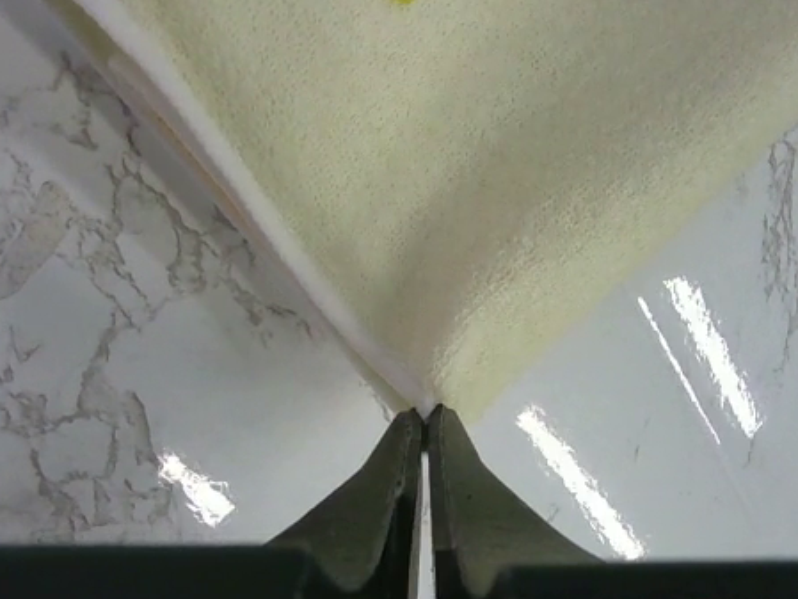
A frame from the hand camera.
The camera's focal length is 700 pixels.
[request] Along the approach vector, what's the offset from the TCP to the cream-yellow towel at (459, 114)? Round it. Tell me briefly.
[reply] Looks like 6 cm.
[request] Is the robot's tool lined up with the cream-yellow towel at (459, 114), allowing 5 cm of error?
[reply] Yes.
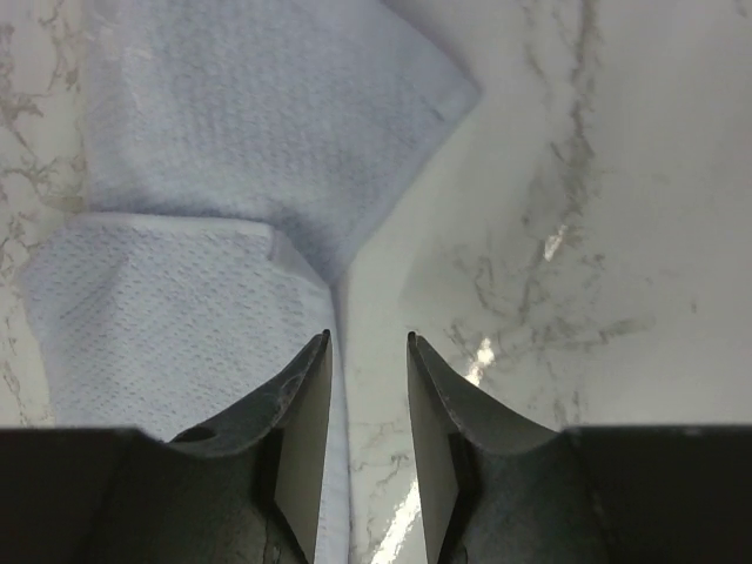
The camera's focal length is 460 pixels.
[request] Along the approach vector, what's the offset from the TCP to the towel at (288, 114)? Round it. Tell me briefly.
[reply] Looks like 8 cm.
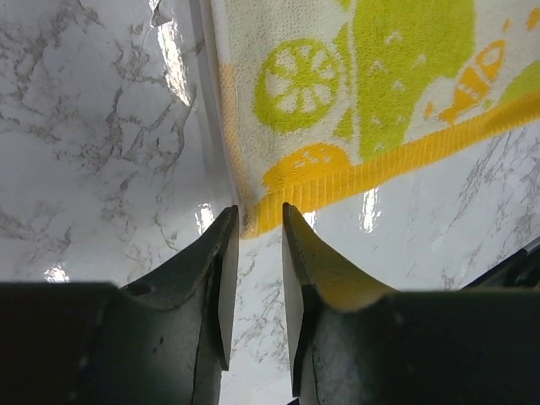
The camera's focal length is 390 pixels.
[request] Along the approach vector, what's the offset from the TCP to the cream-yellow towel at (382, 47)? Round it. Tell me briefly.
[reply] Looks like 6 cm.
